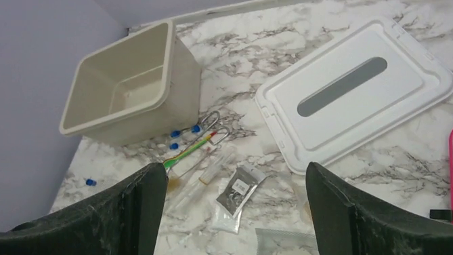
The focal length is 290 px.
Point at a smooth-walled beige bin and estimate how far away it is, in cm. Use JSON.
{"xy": [154, 105], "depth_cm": 53.1}
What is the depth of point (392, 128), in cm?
45.4
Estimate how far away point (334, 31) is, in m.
0.589
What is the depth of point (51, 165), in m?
0.808
